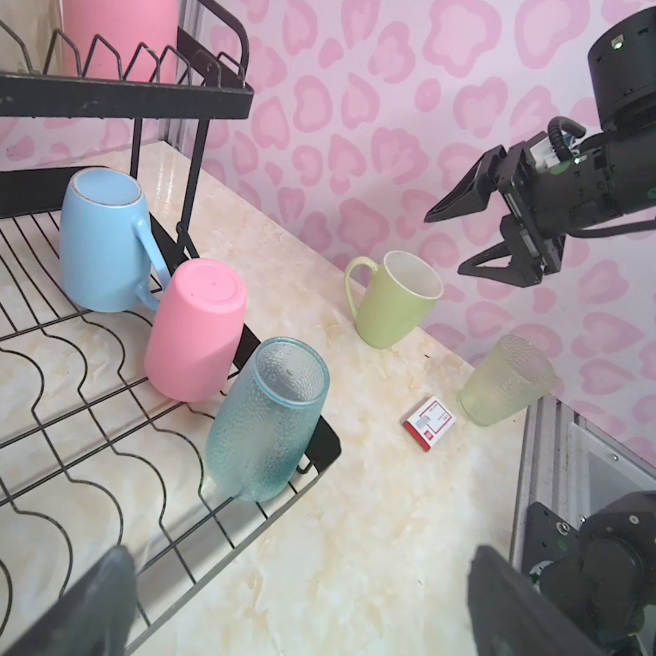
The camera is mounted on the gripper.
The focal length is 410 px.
### If the light blue mug slides left in the image, does the sideways gap between it and the green tumbler at pixel (x=504, y=380) get smaller?
No

### Pulled directly away from the camera, would the teal tumbler at pixel (x=267, y=418) lead the way ahead of the green tumbler at pixel (x=504, y=380)?
No

### Is pulling the teal tumbler at pixel (x=267, y=418) to the right in the photo a way to move it away from the light blue mug?
Yes

### A caption banner slides in from one edge of the photo. From which edge, top or bottom, must it come to cover the light blue mug before the teal tumbler at pixel (x=267, y=418)?
Top

### With a barrier placed midway between the green tumbler at pixel (x=504, y=380) and the teal tumbler at pixel (x=267, y=418), which side of it in the image, right or left, would the arm reach to grab the green tumbler at pixel (x=504, y=380)?
Right

